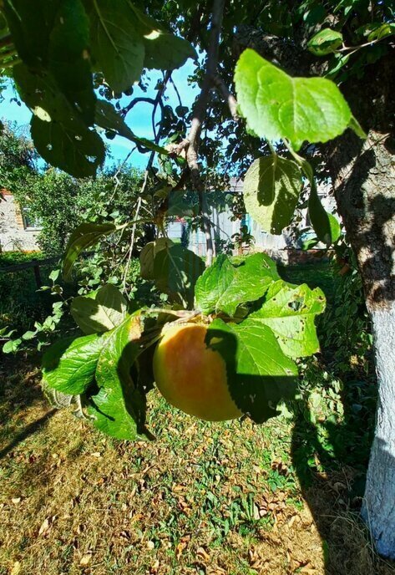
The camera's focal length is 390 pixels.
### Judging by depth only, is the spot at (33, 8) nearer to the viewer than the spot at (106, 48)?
yes

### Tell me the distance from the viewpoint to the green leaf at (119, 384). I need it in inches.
9.6 inches

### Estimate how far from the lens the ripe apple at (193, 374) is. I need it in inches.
10.2 inches

